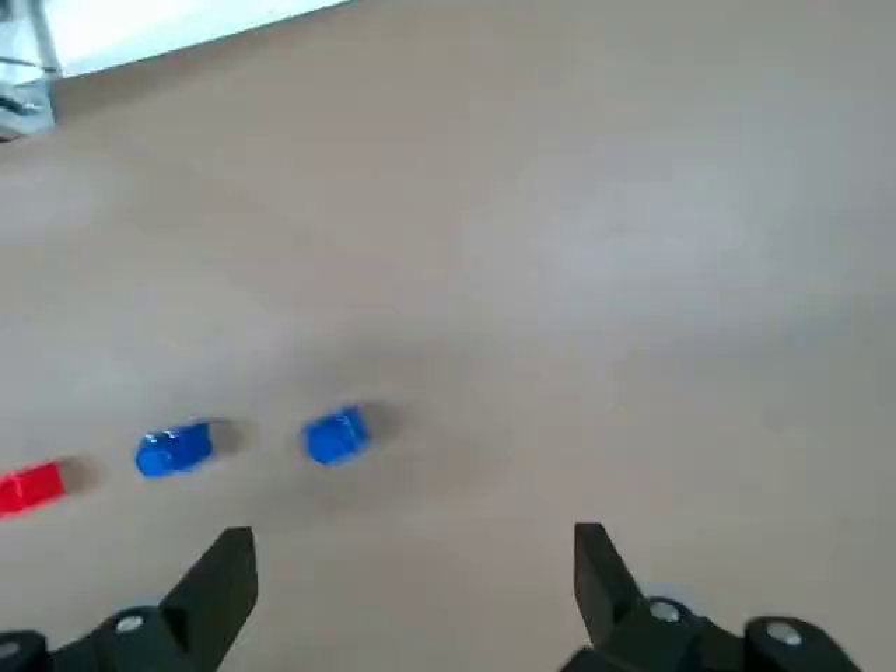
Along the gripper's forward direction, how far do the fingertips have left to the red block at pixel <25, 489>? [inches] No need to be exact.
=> 10
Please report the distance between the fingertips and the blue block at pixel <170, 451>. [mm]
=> 305
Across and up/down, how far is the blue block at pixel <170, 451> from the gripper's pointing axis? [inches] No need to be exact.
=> left by 8; down by 2
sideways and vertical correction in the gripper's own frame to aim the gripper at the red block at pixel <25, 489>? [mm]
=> left by 319; down by 91
